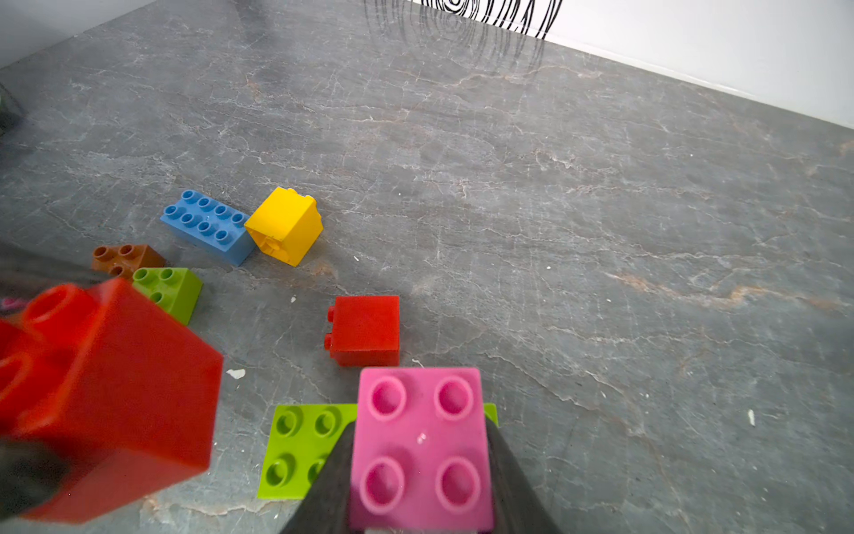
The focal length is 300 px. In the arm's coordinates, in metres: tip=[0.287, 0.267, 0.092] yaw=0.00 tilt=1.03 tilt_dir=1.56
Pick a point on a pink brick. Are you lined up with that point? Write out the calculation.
Pink brick: at (421, 453)
Where the gripper would land if lowered straight down: (420, 436)
Error right in the picture: about -0.001 m
Error up in the picture: about -0.005 m
Picture right, in the arm's axes = (cos(yaw), sin(yaw)) = (cos(0.00), sin(0.00)) = (1.000, 0.000)
Picture up, in the arm's axes = (-sin(yaw), cos(yaw)) = (0.000, 1.000)
Move = error right * picture right + error up * picture up = -0.001 * (1.000, 0.000) + (-0.005) * (0.000, 1.000) = (-0.001, -0.005) m
Goal = tip + move = (0.287, 0.267) + (-0.001, -0.005) = (0.286, 0.262) m
Distance to move = sqrt((-0.001)^2 + (-0.005)^2) = 0.005 m
Lined up (within 0.02 m)? 0.005 < 0.02, so yes
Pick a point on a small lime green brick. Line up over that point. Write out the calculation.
Small lime green brick: at (171, 290)
Where the gripper would land if lowered straight down: (420, 436)
Error right in the picture: about -0.160 m
Error up in the picture: about 0.081 m
Picture right, in the arm's axes = (cos(yaw), sin(yaw)) = (cos(0.00), sin(0.00)) = (1.000, 0.000)
Picture up, in the arm's axes = (-sin(yaw), cos(yaw)) = (0.000, 1.000)
Move = error right * picture right + error up * picture up = -0.160 * (1.000, 0.000) + 0.081 * (0.000, 1.000) = (-0.160, 0.081) m
Goal = tip + move = (0.287, 0.267) + (-0.160, 0.081) = (0.127, 0.348) m
Distance to move = sqrt((-0.160)^2 + 0.081^2) = 0.179 m
Lined up before moving (within 0.02 m)? 0.179 >= 0.02, so no
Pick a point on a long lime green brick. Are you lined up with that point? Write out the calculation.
Long lime green brick: at (296, 443)
Where the gripper would land if lowered straight down: (420, 436)
Error right in the picture: about -0.053 m
Error up in the picture: about 0.000 m
Picture right, in the arm's axes = (cos(yaw), sin(yaw)) = (cos(0.00), sin(0.00)) = (1.000, 0.000)
Picture up, in the arm's axes = (-sin(yaw), cos(yaw)) = (0.000, 1.000)
Move = error right * picture right + error up * picture up = -0.053 * (1.000, 0.000) + 0.000 * (0.000, 1.000) = (-0.053, 0.000) m
Goal = tip + move = (0.287, 0.267) + (-0.053, 0.000) = (0.234, 0.267) m
Distance to move = sqrt((-0.053)^2 + 0.000^2) = 0.053 m
Lined up (within 0.02 m)? 0.053 >= 0.02, so no
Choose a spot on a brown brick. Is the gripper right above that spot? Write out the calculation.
Brown brick: at (124, 258)
Where the gripper would land if lowered straight down: (420, 436)
Error right in the picture: about -0.198 m
Error up in the picture: about 0.101 m
Picture right, in the arm's axes = (cos(yaw), sin(yaw)) = (cos(0.00), sin(0.00)) = (1.000, 0.000)
Picture up, in the arm's axes = (-sin(yaw), cos(yaw)) = (0.000, 1.000)
Move = error right * picture right + error up * picture up = -0.198 * (1.000, 0.000) + 0.101 * (0.000, 1.000) = (-0.198, 0.101) m
Goal = tip + move = (0.287, 0.267) + (-0.198, 0.101) = (0.089, 0.368) m
Distance to move = sqrt((-0.198)^2 + 0.101^2) = 0.222 m
Lined up (within 0.02 m)? 0.222 >= 0.02, so no
